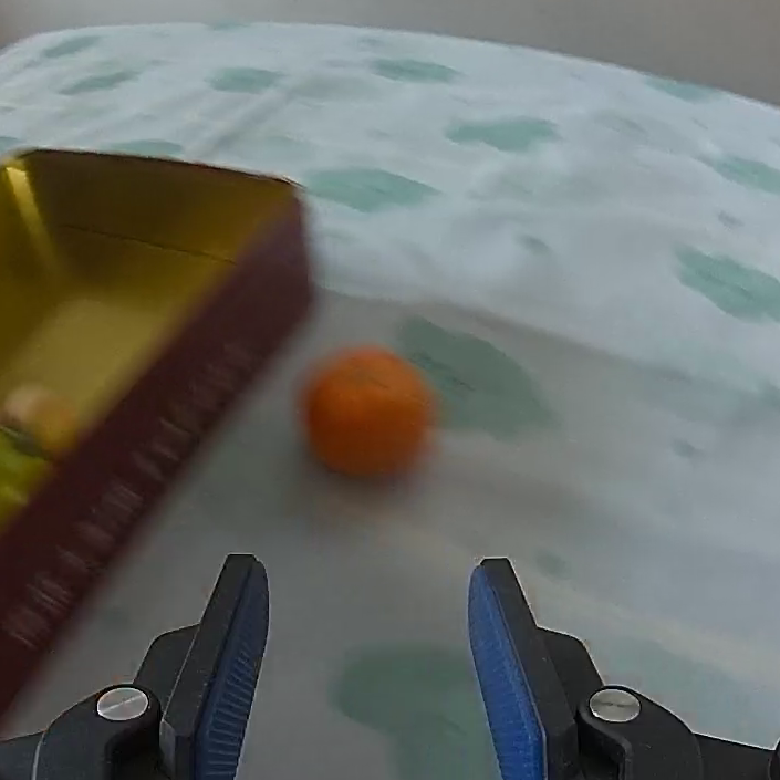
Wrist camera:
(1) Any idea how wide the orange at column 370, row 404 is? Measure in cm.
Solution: Approximately 3.9 cm.
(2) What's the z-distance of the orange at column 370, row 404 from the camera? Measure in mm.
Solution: I'd say 194 mm.
